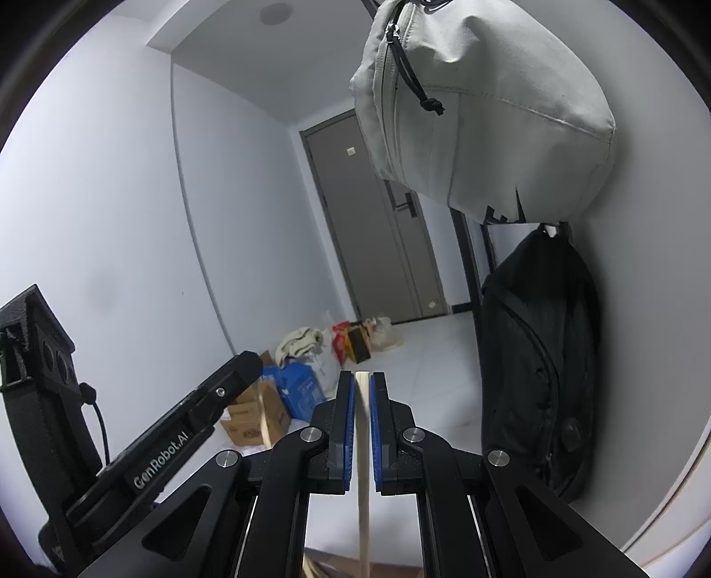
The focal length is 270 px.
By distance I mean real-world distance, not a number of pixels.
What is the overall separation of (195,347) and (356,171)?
76.01 inches

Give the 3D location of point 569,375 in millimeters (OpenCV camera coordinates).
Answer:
(204, 66, 209)

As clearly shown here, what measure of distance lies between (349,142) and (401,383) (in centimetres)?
204.2

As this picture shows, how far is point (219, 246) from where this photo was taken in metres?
1.307

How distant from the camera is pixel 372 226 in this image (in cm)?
234.3

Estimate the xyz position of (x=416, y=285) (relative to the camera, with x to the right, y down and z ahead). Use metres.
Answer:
(0.470, -0.204, 2.386)

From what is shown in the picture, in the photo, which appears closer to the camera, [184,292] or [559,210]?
[559,210]

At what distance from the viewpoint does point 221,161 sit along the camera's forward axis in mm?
1353

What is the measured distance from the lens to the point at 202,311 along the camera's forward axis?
1144 millimetres

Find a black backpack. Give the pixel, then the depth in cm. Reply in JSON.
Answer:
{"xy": [537, 356], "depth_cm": 22.3}

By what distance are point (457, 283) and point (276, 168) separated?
180.0 cm

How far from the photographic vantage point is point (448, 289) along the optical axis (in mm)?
2304

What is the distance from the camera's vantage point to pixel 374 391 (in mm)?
104

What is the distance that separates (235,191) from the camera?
147.2 centimetres

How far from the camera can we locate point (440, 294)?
7.679 ft

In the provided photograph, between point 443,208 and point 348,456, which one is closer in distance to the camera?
point 348,456

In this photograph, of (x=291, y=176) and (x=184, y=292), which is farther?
(x=291, y=176)

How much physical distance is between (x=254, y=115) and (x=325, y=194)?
3.299 feet
